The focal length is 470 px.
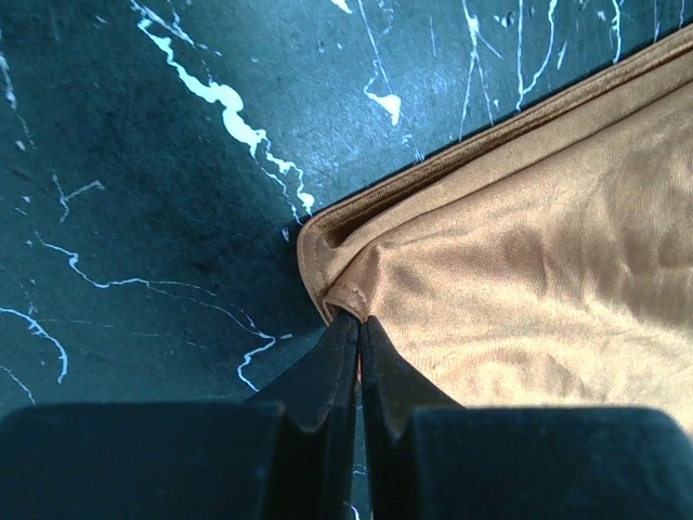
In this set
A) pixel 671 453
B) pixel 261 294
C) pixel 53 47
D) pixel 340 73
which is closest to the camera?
pixel 671 453

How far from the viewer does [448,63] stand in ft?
0.424

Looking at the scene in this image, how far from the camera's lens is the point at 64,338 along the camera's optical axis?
0.132 meters

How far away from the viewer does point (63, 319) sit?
0.129 metres

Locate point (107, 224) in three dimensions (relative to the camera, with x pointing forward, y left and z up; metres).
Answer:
(0.121, 0.061, 0.009)

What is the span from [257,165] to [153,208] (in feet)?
0.095

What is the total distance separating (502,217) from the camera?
0.524ft

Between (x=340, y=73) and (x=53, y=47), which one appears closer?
(x=53, y=47)

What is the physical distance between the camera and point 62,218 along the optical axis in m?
0.117

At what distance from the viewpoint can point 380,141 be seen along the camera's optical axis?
134 millimetres

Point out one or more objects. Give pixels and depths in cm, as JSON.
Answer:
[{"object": "napkin", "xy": [586, 249], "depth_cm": 17.7}]

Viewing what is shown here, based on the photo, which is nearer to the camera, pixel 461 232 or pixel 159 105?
pixel 159 105

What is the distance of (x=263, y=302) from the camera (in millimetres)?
146

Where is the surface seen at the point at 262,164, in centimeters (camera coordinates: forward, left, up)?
(12.6, 2.2, 2.6)

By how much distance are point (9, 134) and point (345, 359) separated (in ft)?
0.294

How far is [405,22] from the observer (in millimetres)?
121

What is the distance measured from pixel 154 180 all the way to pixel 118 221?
14 mm

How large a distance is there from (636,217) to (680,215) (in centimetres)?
2.5
